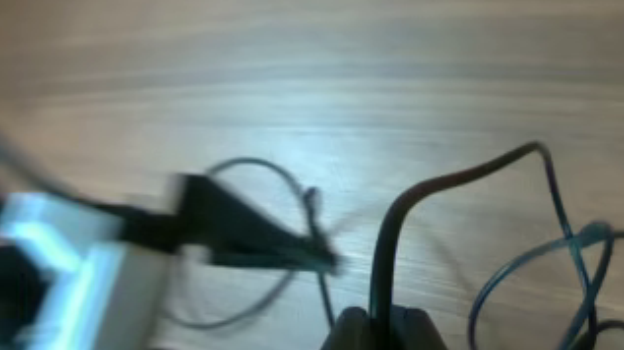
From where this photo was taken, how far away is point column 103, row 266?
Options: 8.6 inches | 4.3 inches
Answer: 8.6 inches
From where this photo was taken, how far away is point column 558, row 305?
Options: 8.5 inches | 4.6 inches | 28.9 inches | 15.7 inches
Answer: 15.7 inches
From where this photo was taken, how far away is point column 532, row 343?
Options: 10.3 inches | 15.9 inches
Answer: 15.9 inches
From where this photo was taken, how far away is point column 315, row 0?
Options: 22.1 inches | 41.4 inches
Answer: 22.1 inches
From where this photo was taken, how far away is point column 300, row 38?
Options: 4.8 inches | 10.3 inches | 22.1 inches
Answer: 22.1 inches
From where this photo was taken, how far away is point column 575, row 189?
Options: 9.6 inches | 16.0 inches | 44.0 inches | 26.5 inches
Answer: 16.0 inches
